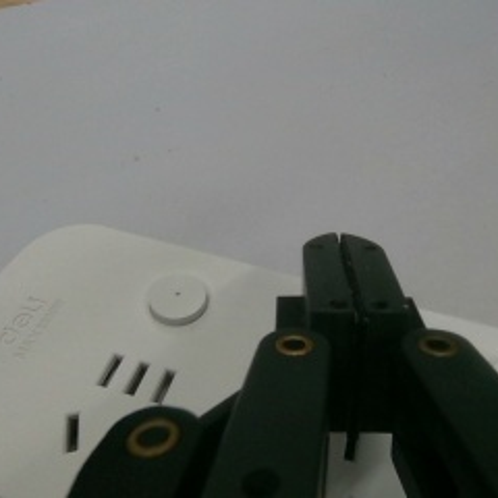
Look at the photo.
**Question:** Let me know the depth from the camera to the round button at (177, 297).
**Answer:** Around 111 mm.

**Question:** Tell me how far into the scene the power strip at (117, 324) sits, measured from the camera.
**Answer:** I'd say 106 mm.

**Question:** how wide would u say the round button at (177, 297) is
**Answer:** Maybe 14 mm.

